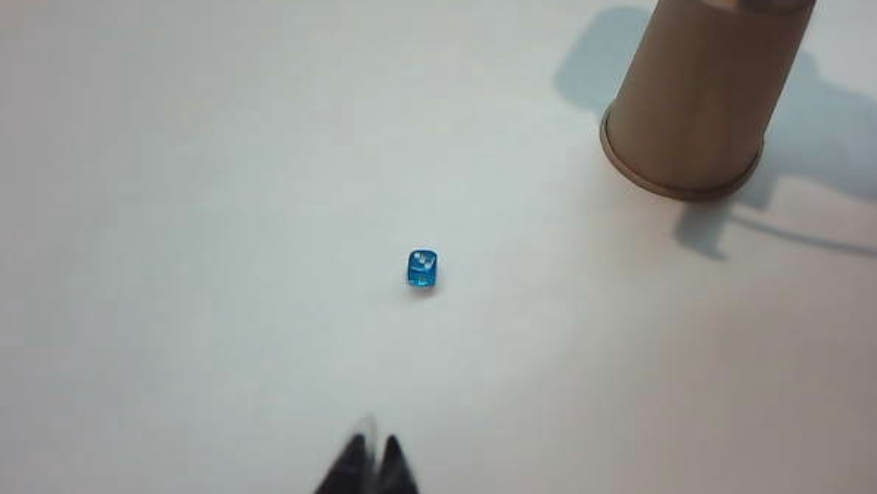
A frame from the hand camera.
To grab the tan paper cup at x=684, y=123, do I steer left or right?
right
Estimate the distance between the fingertips and the tiny bright blue die at x=422, y=260.
0.176 m
what's the forward distance to the tan paper cup at x=684, y=123 from the fingertips along the gripper's pointing direction
0.197 m
